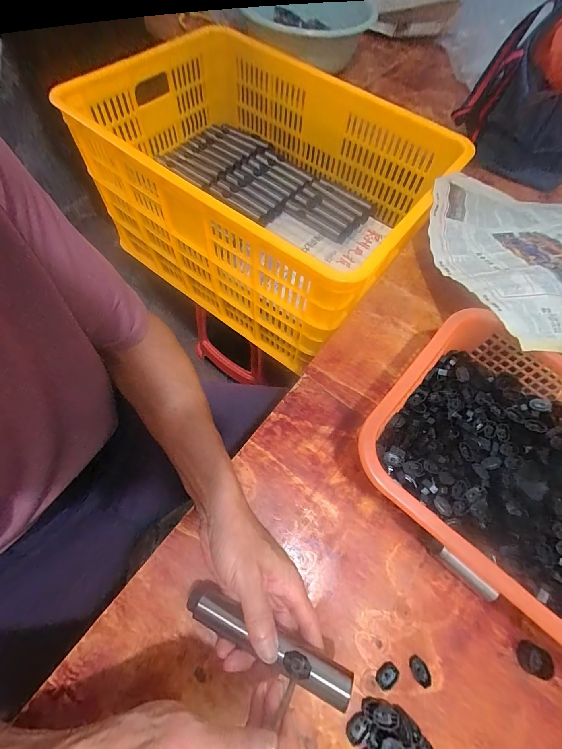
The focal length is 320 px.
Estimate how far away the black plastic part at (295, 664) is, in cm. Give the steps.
Opposite edges: (297, 650), (297, 682)
Real size ~ 2.6 cm
Size in pixels = 682 - 650 = 32 px
Depth = focal length * real size / size in pixels = 320 * 2.6 / 32 = 26.0 cm
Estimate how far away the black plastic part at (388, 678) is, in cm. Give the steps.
Opposite edges: (377, 685), (396, 667)
Real size ~ 2.5 cm
Size in pixels = sqrt((396 - 377)**2 + (685 - 667)**2) = 26 px
Depth = focal length * real size / size in pixels = 320 * 2.5 / 26 = 30.8 cm
